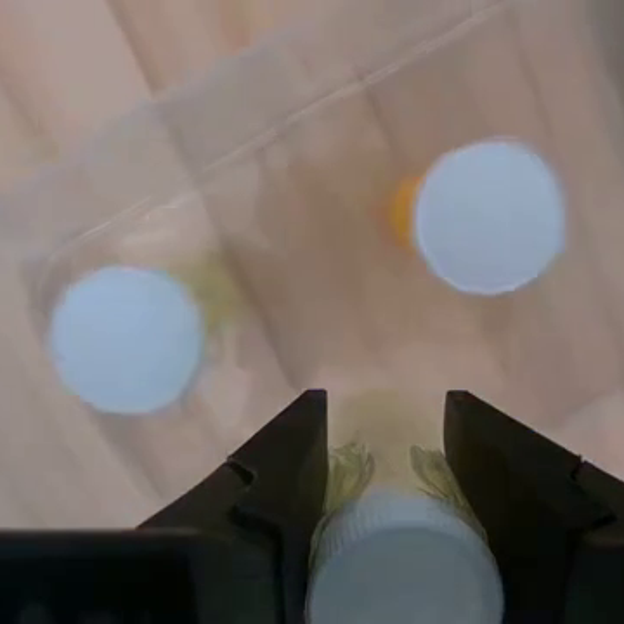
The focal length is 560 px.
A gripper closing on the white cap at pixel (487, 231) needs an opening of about 2 cm.
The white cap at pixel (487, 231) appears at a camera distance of 9 cm.
